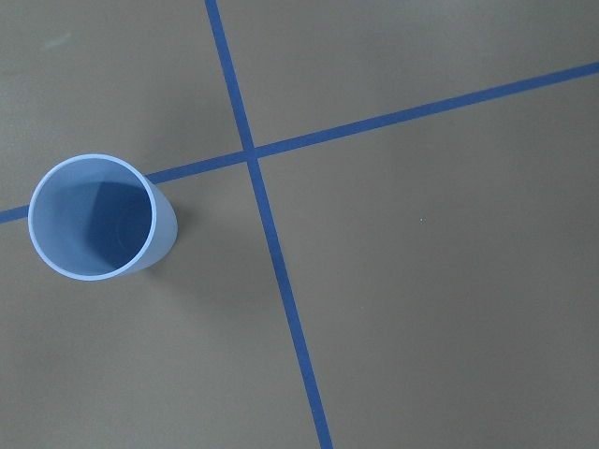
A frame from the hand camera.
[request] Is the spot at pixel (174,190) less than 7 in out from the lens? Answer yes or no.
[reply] No.
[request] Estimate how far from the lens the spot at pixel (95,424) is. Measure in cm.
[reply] 36.1 cm.
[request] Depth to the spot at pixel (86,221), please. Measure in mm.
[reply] 332 mm.
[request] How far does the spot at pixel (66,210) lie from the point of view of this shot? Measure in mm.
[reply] 305 mm.
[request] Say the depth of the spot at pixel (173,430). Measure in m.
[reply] 0.363 m.
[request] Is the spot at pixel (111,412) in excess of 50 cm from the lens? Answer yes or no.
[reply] No.
